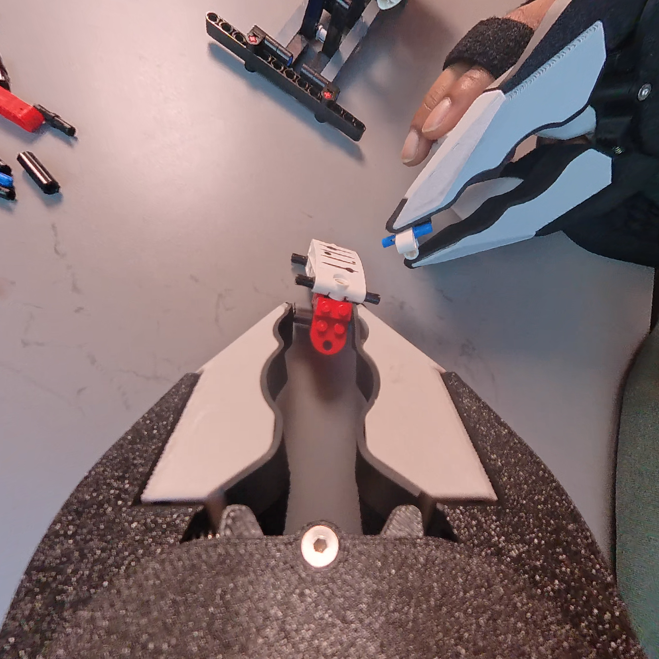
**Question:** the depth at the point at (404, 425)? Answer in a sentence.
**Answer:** Looking through the camera, the point at (404, 425) is about 7.8 cm away.

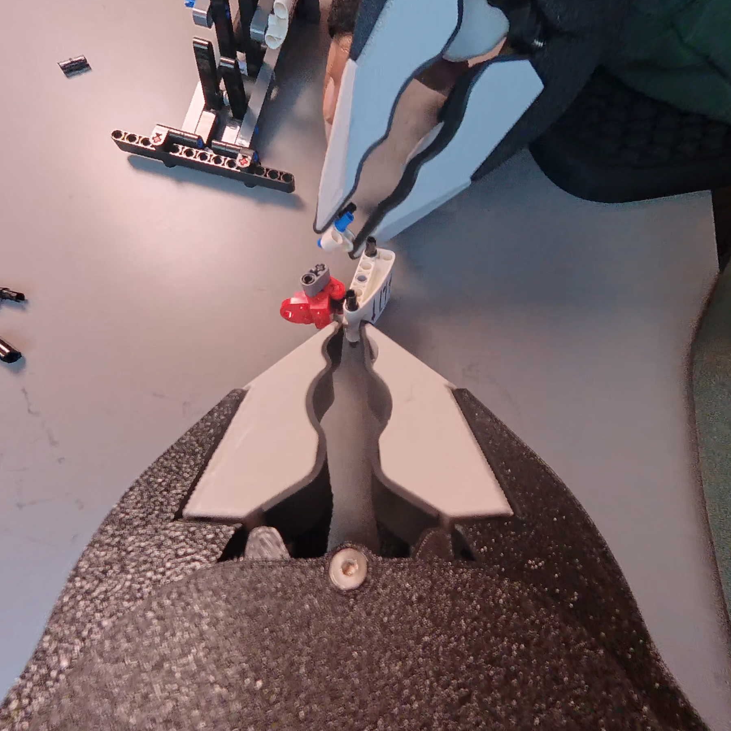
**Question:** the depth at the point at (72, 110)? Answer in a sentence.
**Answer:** Looking through the camera, the point at (72, 110) is about 19.0 cm away.

